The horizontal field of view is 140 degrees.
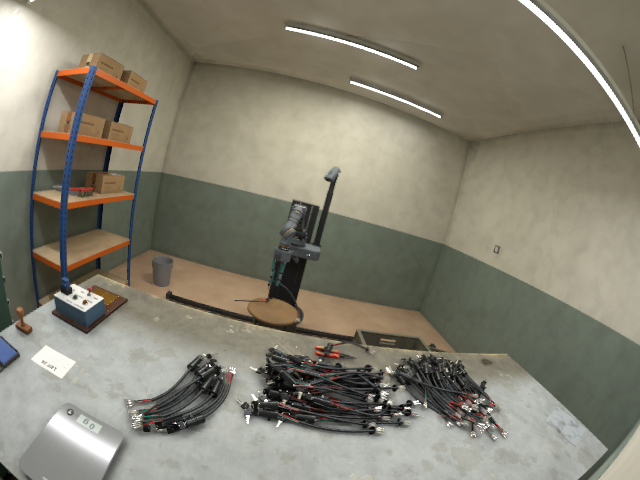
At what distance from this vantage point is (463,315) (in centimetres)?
272.1

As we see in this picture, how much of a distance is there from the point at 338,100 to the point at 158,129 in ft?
7.501

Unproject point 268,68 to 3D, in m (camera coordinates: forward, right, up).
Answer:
(2.743, -0.644, 2.144)

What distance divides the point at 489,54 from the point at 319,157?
7.435 feet

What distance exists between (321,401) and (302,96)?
326.5cm

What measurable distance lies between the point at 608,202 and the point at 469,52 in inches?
63.00

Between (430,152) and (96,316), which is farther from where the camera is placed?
(430,152)

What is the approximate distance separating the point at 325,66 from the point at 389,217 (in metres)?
2.052

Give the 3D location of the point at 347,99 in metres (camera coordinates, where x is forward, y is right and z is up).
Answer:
(3.015, 0.353, 1.803)

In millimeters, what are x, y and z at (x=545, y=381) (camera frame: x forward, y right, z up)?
(1346, 1847, -1159)

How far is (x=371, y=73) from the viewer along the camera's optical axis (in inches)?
91.29

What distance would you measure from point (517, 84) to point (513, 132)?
3.544ft

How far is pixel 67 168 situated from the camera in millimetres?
994

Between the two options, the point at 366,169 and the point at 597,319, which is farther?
the point at 366,169

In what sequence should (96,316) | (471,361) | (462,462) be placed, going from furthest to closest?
(471,361)
(96,316)
(462,462)

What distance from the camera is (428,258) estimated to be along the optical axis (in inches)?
140.08

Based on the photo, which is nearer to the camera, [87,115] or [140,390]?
[140,390]

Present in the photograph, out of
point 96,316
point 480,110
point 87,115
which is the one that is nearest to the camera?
point 96,316

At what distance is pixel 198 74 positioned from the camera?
2.755 m

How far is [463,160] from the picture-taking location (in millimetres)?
3302

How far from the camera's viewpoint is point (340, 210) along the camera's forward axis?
331.1cm

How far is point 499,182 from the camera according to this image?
255.5 centimetres

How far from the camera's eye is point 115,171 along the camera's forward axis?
6.540ft
